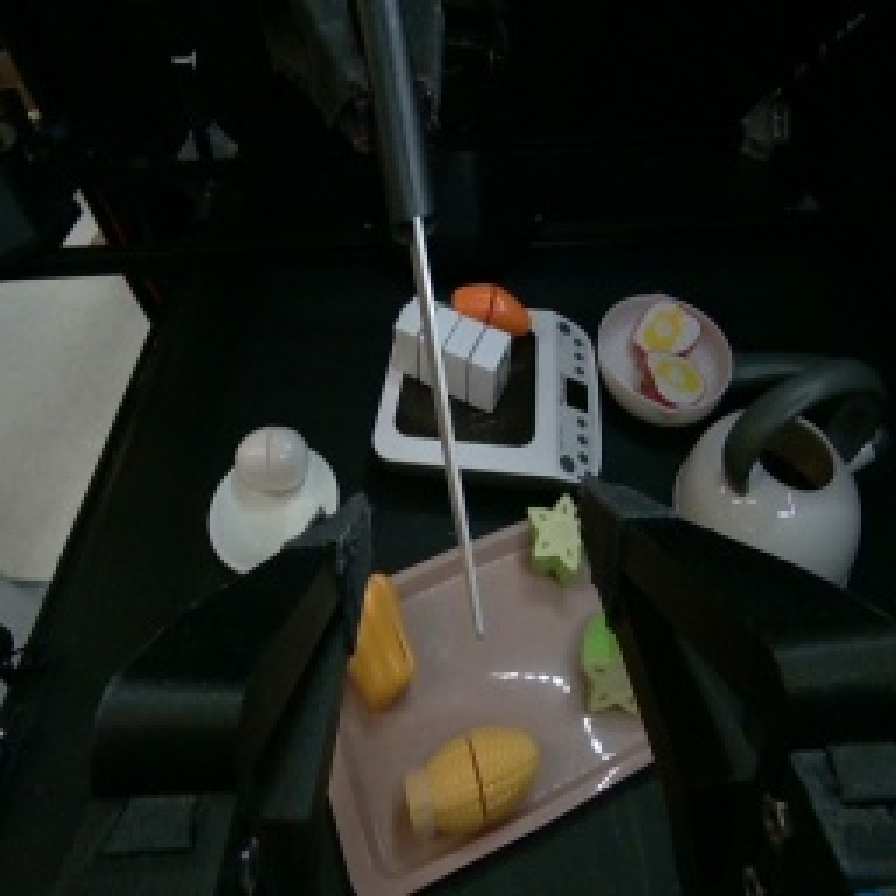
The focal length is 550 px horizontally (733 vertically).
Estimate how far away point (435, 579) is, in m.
0.424
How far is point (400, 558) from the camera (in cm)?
44.1
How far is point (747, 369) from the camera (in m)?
0.540
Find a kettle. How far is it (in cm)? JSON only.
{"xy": [764, 477], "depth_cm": 40.9}
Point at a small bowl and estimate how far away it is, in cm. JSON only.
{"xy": [715, 358], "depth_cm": 54.7}
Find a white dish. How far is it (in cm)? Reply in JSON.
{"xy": [246, 526], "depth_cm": 44.1}
